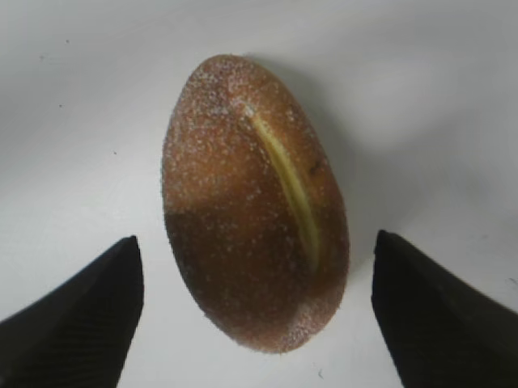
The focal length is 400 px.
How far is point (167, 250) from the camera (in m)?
0.199
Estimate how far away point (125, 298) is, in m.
0.105
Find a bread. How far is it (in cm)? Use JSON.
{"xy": [254, 213], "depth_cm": 12.1}
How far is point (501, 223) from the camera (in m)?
0.187
